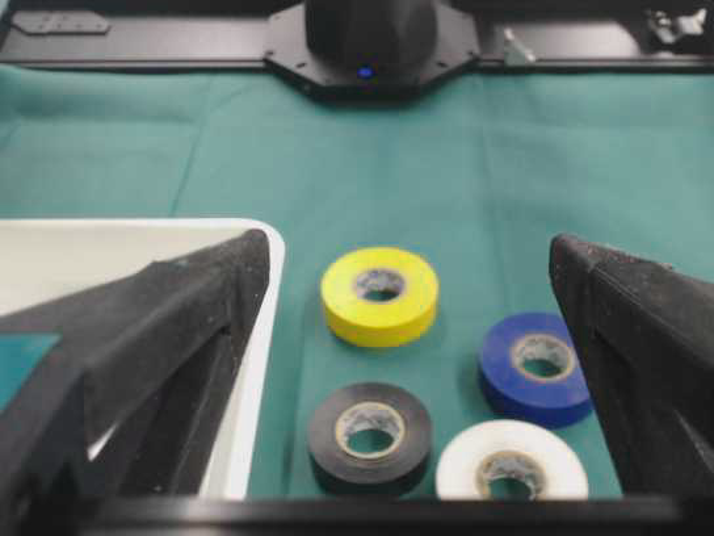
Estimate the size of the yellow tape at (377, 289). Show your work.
Actual span ~ 7.3 cm
Edges: (322, 296), (437, 296)
Span in the image = 437 - 322 = 115 px
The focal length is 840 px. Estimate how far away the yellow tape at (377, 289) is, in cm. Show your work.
Depth = focal length * actual span / span in the image = 840 * 7.3 / 115 = 53.3 cm
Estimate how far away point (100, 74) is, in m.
0.779
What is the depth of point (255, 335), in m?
0.473
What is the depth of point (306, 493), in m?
0.442
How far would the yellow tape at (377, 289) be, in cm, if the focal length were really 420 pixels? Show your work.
Depth = focal length * actual span / span in the image = 420 * 7.3 / 115 = 26.7 cm
